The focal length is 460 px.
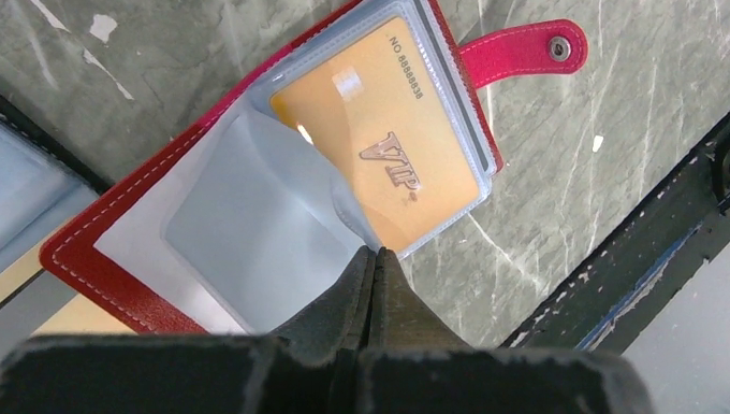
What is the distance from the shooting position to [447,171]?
7.51 inches

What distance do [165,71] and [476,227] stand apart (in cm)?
16.0

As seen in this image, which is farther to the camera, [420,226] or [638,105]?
[638,105]

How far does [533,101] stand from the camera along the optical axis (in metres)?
0.23

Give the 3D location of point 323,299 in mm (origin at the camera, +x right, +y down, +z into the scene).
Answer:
(-9, 20, 100)

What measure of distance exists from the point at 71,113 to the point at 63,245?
0.130 feet

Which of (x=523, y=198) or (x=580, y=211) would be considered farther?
(x=580, y=211)

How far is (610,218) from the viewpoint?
11.56 inches

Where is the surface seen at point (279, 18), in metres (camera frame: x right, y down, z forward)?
(-0.029, -0.065, 0.161)

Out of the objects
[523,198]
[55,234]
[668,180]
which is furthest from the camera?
[668,180]

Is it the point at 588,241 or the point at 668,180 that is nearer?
the point at 588,241

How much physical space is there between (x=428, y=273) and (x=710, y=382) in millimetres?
473

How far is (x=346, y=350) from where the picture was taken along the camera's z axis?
7.2cm

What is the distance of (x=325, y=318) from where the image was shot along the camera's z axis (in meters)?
0.09

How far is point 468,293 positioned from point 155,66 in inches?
7.37

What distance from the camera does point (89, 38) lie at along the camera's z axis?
5.52 inches

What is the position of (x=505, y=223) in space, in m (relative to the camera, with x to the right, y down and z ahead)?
(0.077, 0.009, 0.249)

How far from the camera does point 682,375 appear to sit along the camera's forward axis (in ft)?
1.47

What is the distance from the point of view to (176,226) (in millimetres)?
157

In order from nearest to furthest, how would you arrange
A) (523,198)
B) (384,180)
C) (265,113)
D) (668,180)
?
(265,113) < (384,180) < (523,198) < (668,180)

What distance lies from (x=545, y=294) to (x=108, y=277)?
0.24 meters

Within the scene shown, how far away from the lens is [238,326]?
17.5 centimetres

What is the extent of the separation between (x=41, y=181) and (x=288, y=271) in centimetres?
8.0
